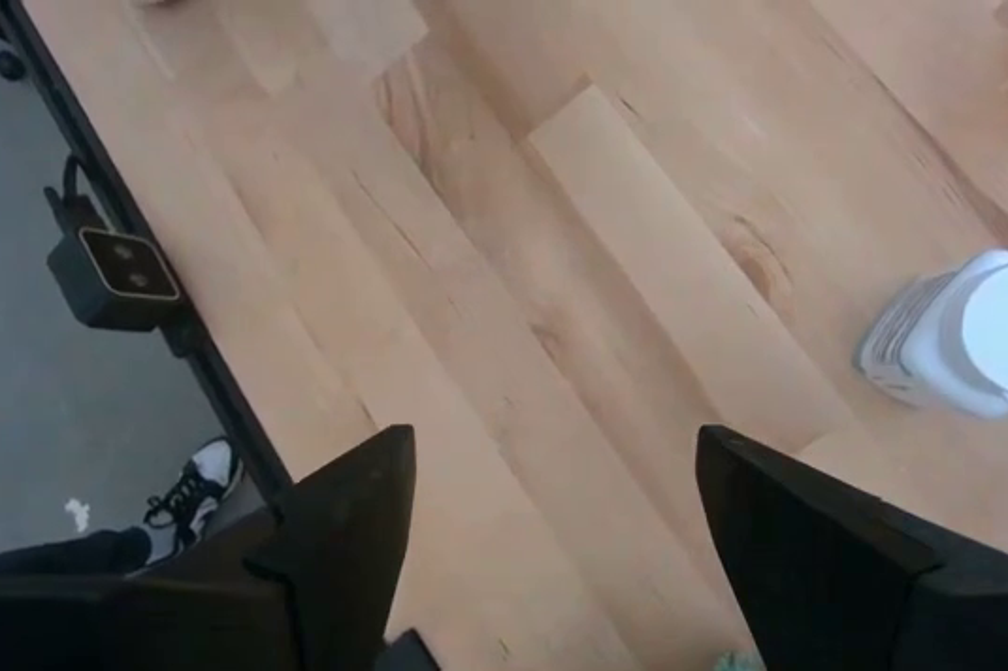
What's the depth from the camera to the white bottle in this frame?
Estimated at 173 mm.
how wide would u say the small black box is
54 mm, roughly.
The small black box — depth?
I'd say 305 mm.
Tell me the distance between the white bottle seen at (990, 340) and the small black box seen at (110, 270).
Straight line: 362 mm.
